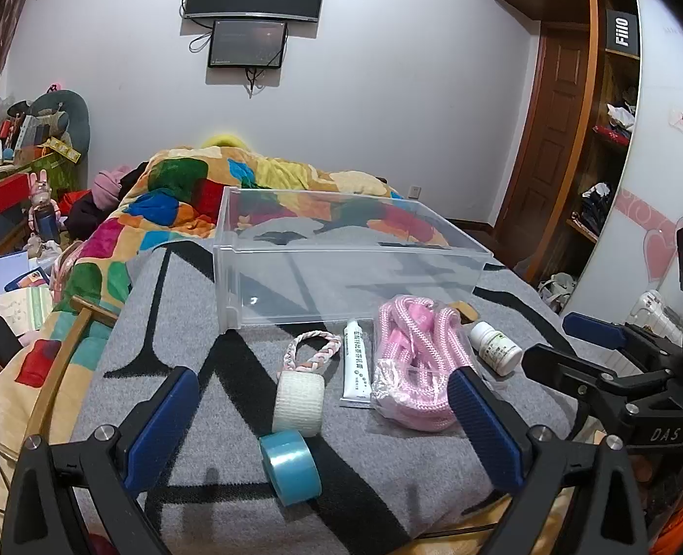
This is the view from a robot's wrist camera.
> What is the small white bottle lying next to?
It is lying next to the bundle of pink rope.
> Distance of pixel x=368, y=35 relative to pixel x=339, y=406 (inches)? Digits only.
76.4
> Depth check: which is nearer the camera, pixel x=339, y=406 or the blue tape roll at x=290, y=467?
blue tape roll at x=290, y=467
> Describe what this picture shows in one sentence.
Robot gripper jaws frame a grey and black cloth holding a clear plastic box and several small items, with a colourful bed and a cluttered room behind.
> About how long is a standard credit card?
A standard credit card is about 8.6 centimetres long.
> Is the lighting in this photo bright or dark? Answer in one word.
Bright
